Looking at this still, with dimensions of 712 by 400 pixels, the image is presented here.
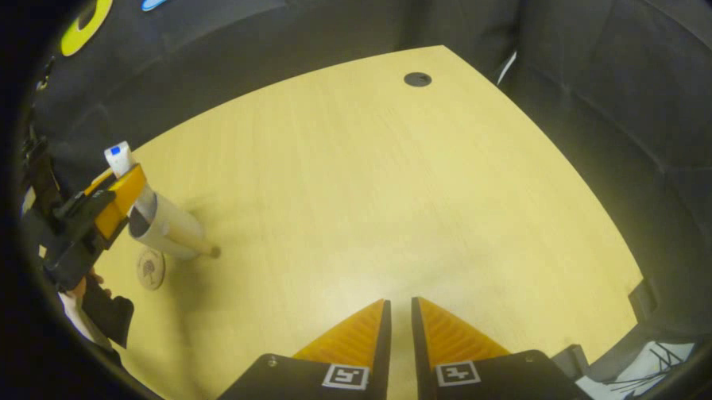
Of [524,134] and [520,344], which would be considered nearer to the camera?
[520,344]

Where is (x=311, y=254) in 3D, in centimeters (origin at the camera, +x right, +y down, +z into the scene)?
(-5.6, 7.6, 30.5)

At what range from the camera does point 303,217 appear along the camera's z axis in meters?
0.332

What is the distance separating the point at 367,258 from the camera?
0.957ft

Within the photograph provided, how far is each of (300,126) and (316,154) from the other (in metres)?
0.085

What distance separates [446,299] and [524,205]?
6.89 inches

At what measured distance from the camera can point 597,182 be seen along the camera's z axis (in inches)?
14.39

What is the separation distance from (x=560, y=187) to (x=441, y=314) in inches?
12.31

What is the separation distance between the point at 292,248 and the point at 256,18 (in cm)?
50.7

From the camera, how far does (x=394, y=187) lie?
33.3cm

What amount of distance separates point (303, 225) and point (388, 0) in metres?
0.537

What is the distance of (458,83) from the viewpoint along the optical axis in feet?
1.389

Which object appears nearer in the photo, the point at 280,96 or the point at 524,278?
the point at 524,278

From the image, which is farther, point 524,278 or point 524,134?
point 524,134

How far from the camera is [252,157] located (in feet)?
1.321

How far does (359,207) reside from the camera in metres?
0.327

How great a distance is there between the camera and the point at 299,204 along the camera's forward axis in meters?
0.343

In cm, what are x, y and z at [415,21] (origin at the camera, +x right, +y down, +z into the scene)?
(11.6, -46.6, 44.0)

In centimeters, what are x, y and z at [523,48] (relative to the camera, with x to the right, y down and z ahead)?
(35.8, -38.8, 37.8)

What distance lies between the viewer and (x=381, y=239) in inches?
11.82

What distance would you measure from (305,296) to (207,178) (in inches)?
11.33
